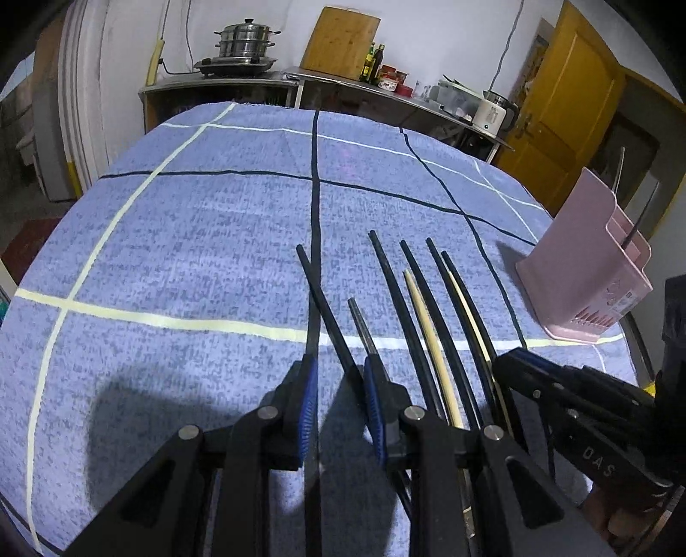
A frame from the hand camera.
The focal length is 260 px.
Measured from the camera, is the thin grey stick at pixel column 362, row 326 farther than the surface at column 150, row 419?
yes
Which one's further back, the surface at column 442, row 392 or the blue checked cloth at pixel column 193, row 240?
the blue checked cloth at pixel column 193, row 240
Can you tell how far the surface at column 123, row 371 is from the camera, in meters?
around 0.094 meters
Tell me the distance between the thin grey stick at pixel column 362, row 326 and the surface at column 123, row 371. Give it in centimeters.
around 13.3 centimeters
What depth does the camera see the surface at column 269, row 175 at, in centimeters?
around 22.1 centimeters
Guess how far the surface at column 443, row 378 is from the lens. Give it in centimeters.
around 13.6 centimeters
